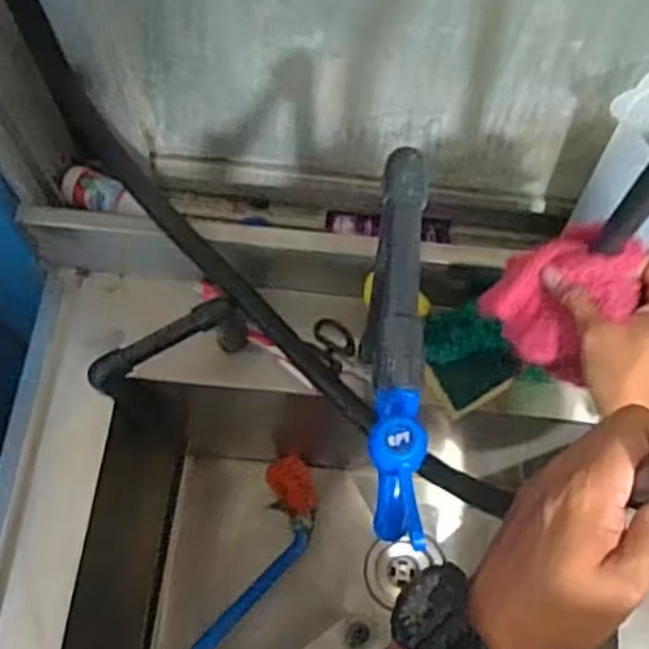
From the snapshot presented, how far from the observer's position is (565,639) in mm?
334

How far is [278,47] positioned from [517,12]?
21.1 cm

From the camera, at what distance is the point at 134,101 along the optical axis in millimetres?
771

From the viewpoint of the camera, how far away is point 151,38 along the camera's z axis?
2.282ft

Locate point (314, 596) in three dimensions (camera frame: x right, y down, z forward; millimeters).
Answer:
(-13, 426, 1130)

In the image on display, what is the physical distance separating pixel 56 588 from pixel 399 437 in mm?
490

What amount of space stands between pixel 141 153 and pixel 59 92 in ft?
0.33

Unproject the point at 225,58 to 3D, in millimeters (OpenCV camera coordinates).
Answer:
(-90, -245, 702)

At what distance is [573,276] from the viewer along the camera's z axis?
518mm

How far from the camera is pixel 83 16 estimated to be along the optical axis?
67.9 cm

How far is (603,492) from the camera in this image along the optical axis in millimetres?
335

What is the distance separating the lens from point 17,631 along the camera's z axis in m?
0.68

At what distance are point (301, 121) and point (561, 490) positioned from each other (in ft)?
1.75

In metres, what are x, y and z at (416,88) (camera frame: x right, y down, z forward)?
(0.090, -0.222, 0.707)

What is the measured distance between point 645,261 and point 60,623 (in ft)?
1.95

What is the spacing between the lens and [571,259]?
518 mm

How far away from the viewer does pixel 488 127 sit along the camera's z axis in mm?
739
